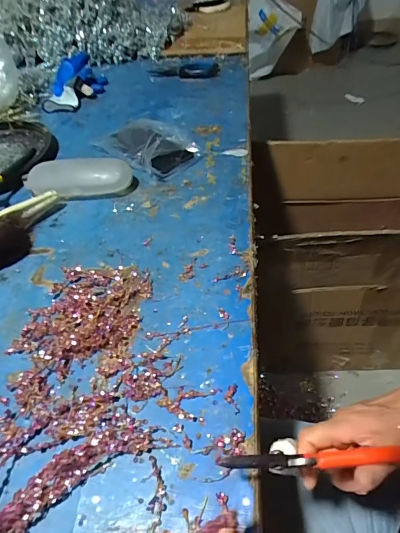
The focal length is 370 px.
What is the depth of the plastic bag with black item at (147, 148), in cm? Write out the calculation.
Opposite edges: (95, 144), (199, 155)
Real span ≈ 18.1 cm
Span in the image = √((199 − 95)² + (155 − 144)²) = 105 px
Depth = focal length × real span ÷ span in the image = 370 × 18.1 ÷ 105 = 63.8 cm
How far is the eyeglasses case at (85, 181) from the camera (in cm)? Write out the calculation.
Opposite edges: (24, 182), (133, 175)
Real span ≈ 16.9 cm
Span in the image = √((133 − 24)² + (182 − 175)²) = 109 px
Depth = focal length × real span ÷ span in the image = 370 × 16.9 ÷ 109 = 57.4 cm
